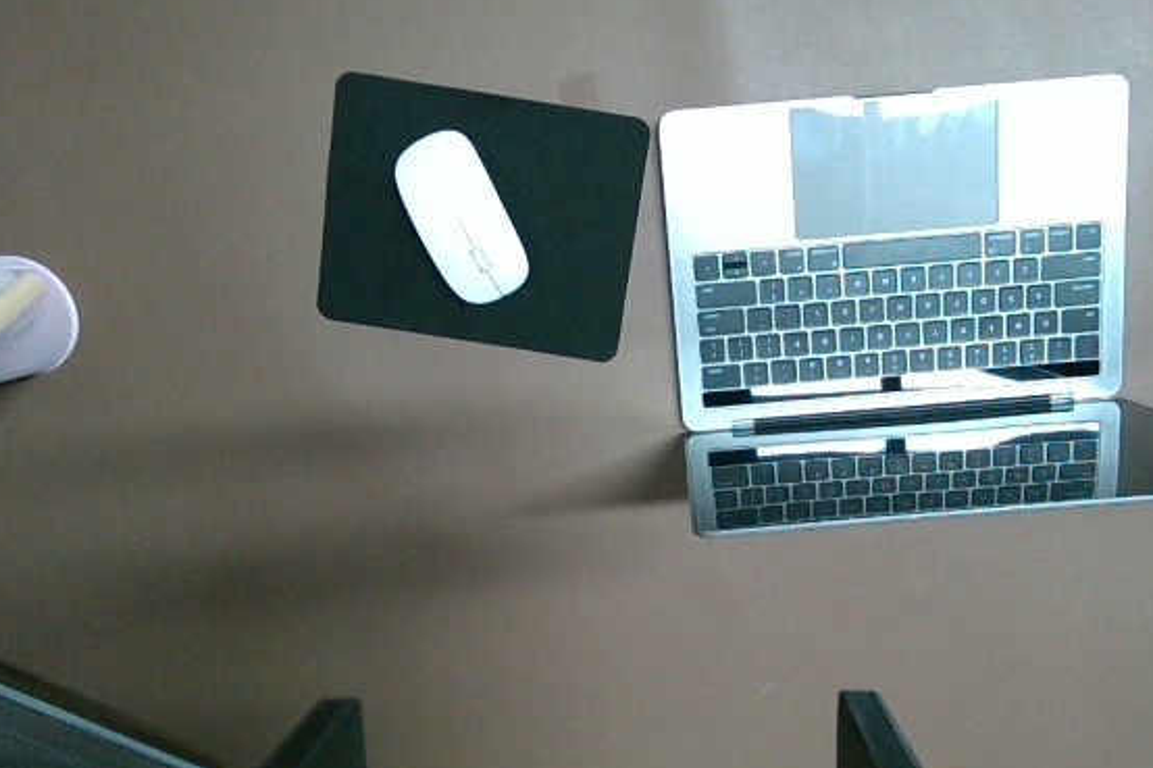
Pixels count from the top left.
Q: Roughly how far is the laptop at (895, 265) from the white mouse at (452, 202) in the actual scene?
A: 11.5 inches.
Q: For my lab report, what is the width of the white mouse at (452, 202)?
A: 2.2 inches.
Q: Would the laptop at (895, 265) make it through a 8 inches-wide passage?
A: No.
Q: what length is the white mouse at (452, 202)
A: 4.4 inches.
